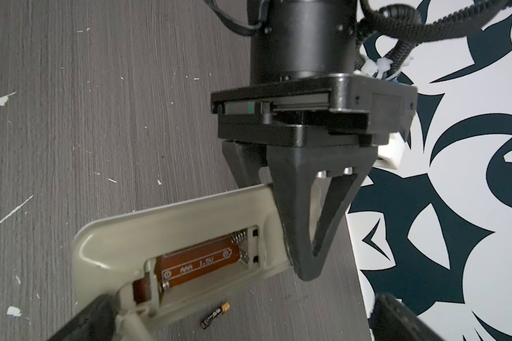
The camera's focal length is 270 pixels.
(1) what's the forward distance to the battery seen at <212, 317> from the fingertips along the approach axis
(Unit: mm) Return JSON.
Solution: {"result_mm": 161}
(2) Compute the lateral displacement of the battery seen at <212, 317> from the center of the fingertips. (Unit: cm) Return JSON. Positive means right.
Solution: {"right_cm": -4.1}
